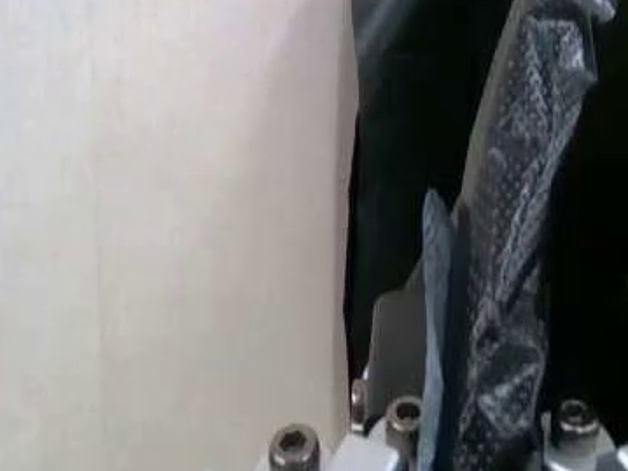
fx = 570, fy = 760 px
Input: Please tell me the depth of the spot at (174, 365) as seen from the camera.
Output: 431 mm
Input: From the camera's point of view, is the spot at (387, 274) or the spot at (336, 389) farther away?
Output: The spot at (336, 389)
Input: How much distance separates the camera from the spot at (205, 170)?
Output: 394 mm
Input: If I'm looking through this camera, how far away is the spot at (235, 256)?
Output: 411 mm
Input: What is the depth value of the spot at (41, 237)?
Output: 400 mm
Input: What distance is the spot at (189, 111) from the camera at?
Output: 383 mm
